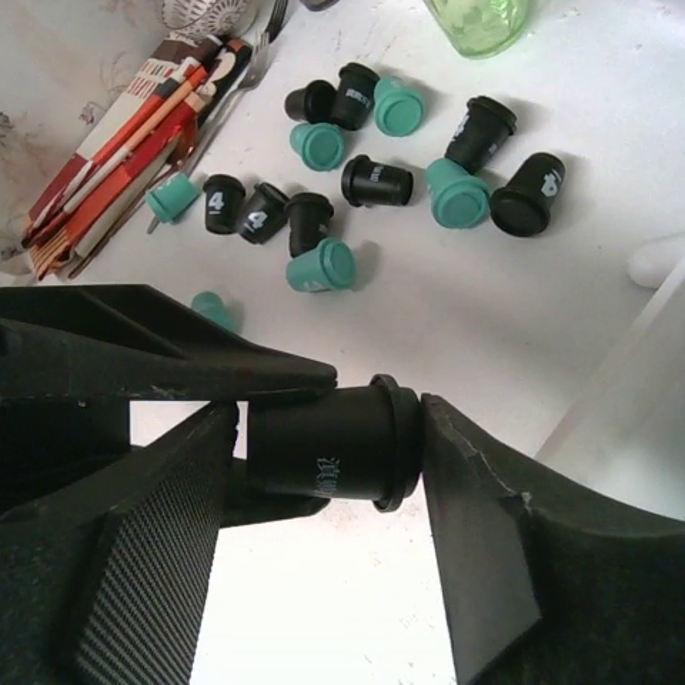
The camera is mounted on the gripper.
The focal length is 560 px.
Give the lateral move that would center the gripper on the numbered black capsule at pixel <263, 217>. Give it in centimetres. left by 4.4
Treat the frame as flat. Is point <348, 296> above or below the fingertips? above
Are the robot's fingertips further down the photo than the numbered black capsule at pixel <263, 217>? yes
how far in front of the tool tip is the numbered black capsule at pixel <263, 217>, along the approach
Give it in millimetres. 271
